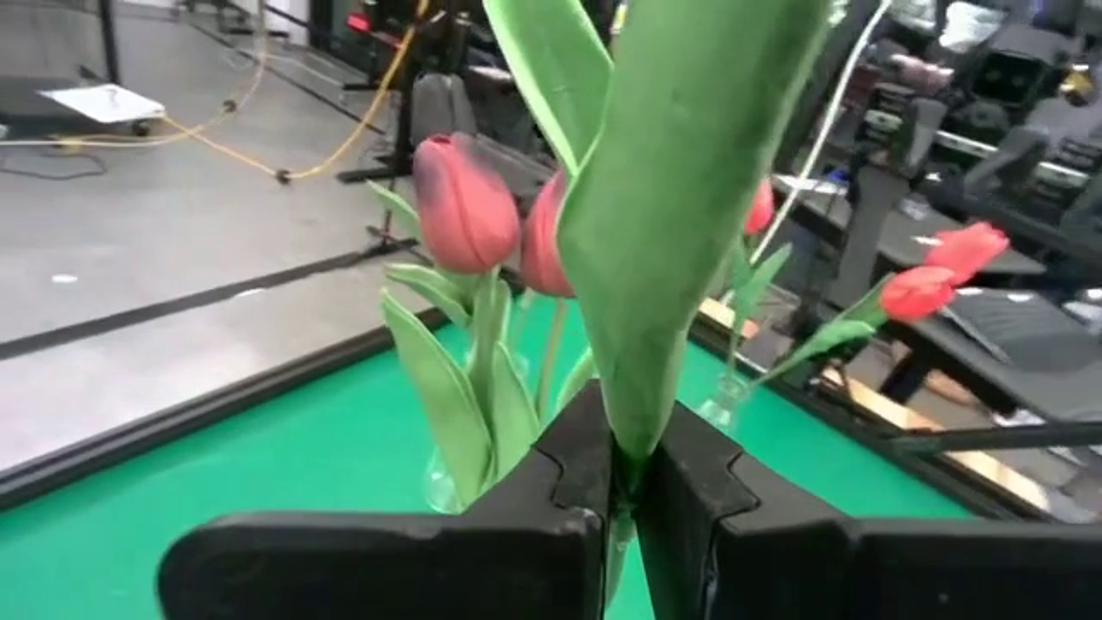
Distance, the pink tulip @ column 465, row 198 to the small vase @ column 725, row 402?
0.44m

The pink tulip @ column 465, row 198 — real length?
0.04m

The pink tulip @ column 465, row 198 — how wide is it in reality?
0.03m

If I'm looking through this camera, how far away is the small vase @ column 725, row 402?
0.54m

